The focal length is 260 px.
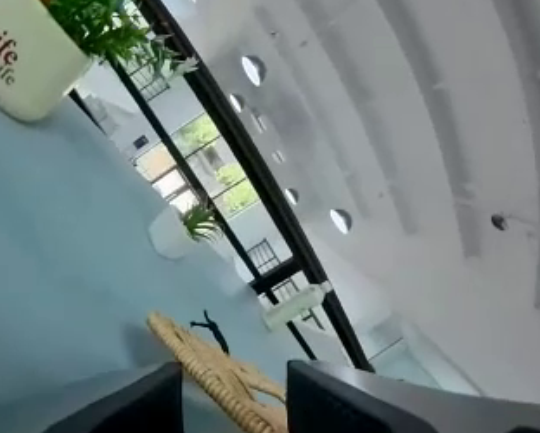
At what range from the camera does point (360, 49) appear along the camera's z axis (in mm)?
3552

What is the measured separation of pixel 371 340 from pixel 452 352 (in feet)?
5.49

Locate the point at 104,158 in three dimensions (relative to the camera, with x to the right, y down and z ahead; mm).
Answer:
(-207, -77, 290)

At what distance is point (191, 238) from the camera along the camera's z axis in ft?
1.01

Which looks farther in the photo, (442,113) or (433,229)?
(433,229)

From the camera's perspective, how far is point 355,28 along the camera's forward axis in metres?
3.37

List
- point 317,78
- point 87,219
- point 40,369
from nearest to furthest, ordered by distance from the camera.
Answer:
point 40,369 → point 87,219 → point 317,78

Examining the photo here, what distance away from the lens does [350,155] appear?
5267mm

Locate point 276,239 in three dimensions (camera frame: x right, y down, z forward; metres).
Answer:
(0.179, 0.659, 7.396)

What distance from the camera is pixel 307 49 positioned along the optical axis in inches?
174.77

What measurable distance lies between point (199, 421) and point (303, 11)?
17.102ft

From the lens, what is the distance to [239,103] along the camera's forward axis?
6.63m

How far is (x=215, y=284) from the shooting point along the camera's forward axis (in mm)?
456

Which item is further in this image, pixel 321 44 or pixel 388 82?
pixel 321 44

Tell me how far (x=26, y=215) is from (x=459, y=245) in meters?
5.00

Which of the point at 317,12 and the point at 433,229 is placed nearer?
the point at 317,12

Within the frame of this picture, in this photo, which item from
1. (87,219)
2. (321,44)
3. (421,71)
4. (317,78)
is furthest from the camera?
(317,78)

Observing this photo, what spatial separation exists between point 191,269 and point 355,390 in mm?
340

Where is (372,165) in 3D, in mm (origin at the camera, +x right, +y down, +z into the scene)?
(1952, -974, 4869)

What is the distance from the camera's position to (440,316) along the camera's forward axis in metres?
3.83

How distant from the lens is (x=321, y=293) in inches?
28.92

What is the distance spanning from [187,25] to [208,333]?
617.4 cm

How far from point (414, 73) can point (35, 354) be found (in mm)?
4102
